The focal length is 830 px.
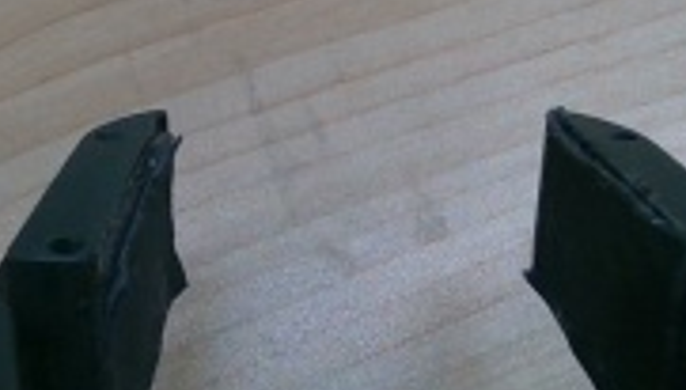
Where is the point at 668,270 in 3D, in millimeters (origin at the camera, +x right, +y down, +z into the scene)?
(29, 7, 77)

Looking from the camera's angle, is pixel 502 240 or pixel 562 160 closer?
pixel 562 160

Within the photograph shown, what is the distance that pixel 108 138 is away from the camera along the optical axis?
92 millimetres

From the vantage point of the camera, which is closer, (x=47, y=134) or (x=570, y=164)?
(x=570, y=164)

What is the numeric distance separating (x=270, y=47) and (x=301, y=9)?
0.033ft

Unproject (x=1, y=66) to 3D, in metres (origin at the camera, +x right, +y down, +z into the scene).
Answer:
(-0.062, -0.023, 0.144)

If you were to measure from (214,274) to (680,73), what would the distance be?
9.3 cm

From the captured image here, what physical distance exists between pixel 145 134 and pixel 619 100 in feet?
0.31

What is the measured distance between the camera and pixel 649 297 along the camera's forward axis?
0.08 metres

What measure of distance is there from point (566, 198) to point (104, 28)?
0.09 metres

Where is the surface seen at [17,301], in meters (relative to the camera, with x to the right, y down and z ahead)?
(-0.028, 0.009, 0.070)

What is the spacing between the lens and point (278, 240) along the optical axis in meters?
0.14

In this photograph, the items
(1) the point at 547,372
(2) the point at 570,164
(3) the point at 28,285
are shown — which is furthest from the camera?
(1) the point at 547,372

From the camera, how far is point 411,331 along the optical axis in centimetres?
13.4

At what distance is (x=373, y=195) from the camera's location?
14.2 cm

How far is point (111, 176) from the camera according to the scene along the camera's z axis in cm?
8.3

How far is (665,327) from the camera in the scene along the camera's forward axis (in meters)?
0.08

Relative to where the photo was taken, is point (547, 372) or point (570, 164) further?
point (547, 372)

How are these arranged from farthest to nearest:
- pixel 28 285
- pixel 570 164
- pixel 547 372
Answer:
pixel 547 372
pixel 570 164
pixel 28 285

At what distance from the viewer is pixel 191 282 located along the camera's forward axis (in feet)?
0.44

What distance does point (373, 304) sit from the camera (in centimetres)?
13.5

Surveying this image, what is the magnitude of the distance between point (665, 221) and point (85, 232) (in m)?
0.05
